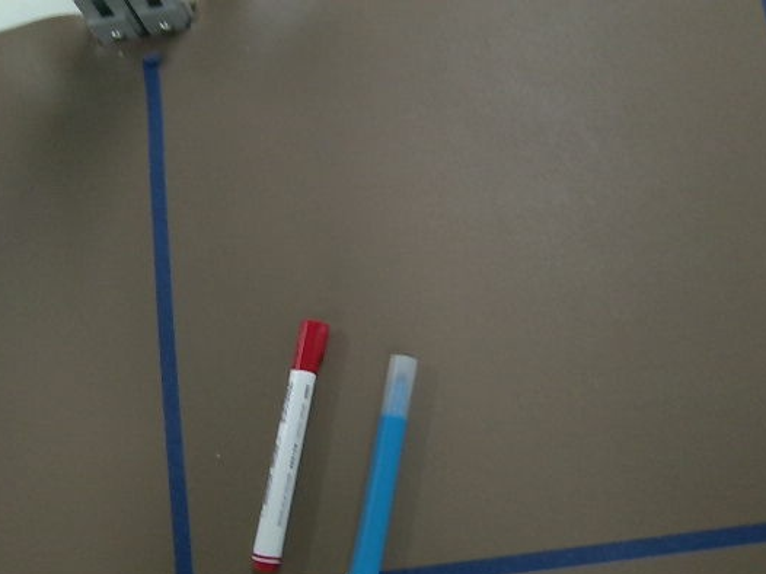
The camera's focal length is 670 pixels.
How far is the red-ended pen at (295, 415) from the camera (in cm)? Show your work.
True size ≈ 14.5 cm
Edge pixels: (263, 571), (315, 321)
Size in pixels = sqrt((315 - 263)^2 + (571 - 321)^2) = 255 px
Distance = focal length * true size / size in pixels = 670 * 14.5 / 255 = 38.1 cm
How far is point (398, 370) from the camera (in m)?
0.394
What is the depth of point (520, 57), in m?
0.442
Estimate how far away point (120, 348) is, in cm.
41.7
